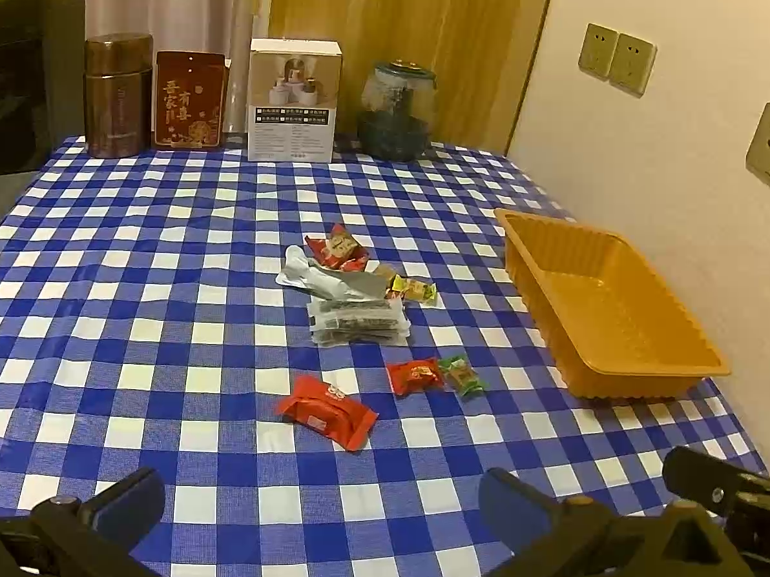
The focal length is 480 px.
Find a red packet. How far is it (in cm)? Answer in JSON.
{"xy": [315, 404], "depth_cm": 34.2}
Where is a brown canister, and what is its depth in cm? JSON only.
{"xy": [117, 60], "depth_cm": 57.2}
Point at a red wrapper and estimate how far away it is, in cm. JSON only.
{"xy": [416, 375], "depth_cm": 38.0}
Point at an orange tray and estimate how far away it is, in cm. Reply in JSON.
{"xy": [613, 326], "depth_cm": 49.6}
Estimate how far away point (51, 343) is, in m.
0.373
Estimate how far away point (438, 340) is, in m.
0.439
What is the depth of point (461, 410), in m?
0.378
